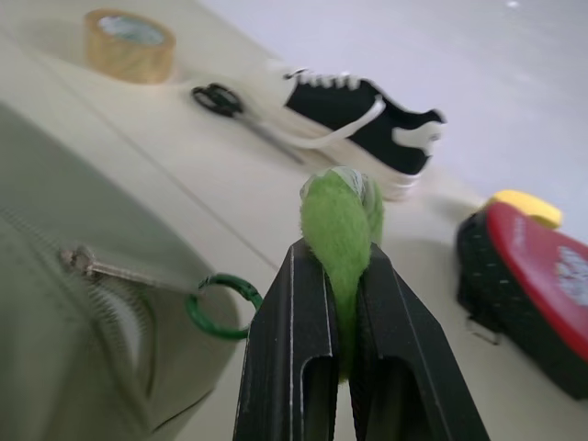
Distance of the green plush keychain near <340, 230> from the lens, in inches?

Approximately 2.9 inches.

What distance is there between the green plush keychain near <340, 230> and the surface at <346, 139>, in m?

Approximately 0.356 metres.

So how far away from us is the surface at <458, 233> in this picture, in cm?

Approximately 40.0 centimetres.

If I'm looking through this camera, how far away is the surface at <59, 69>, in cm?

Approximately 41.0 centimetres.

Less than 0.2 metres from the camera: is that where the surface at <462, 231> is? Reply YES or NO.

NO.

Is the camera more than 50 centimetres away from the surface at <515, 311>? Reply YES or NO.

NO.

